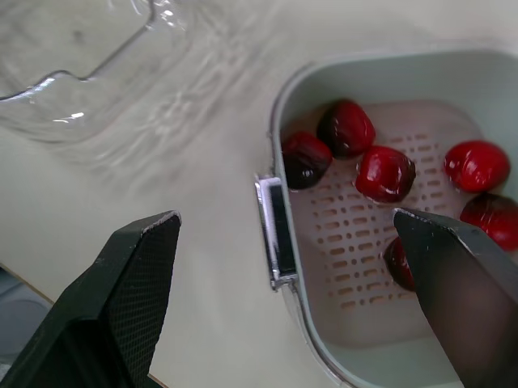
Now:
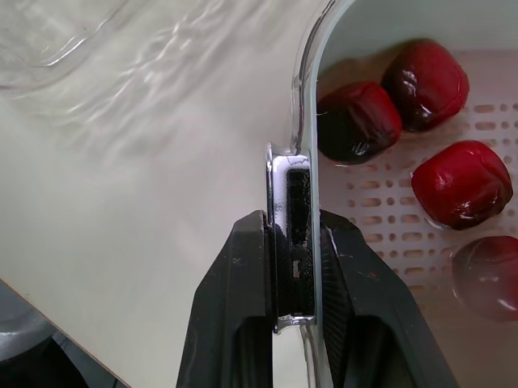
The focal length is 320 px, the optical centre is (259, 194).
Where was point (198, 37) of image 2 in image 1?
[196, 100]
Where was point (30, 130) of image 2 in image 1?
[68, 173]
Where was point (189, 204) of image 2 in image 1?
[195, 223]
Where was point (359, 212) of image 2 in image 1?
[324, 219]
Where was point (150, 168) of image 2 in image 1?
[163, 197]
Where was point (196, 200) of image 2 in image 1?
[199, 219]
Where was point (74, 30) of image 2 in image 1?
[105, 100]
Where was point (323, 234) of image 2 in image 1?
[293, 216]
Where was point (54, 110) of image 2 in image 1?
[87, 157]
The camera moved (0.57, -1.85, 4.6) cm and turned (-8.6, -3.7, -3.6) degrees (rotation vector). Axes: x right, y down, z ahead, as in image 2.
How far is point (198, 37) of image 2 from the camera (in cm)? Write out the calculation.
In image 1: (196, 100)
Lens distortion: small
Without the rotation = (196, 100) rotated by (8.6, 3.7, 3.6) degrees = (222, 43)
Parallax in x = 222 - 198 = 24 px
Pixels from centre = 222 - 259 = -37 px
Depth = (focal length * move right - pixels from centre * move ahead) / parallax = (320 * 0.57 - (-37) * 4.6) / 24 = (182.4 - (-170.2)) / 24 = 352.6 / 24 = 14.7 cm
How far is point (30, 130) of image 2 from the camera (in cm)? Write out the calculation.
In image 1: (68, 173)
Lens distortion: small
Without the rotation = (68, 173) rotated by (8.6, 3.7, 3.6) degrees = (94, 114)
Parallax in x = 94 - 30 = 64 px
Pixels from centre = 94 - 259 = -165 px
Depth = (focal length * move right - pixels from centre * move ahead) / parallax = (320 * 0.57 - (-165) * 4.6) / 64 = (182.4 - (-759)) / 64 = 941.4 / 64 = 14.7 cm
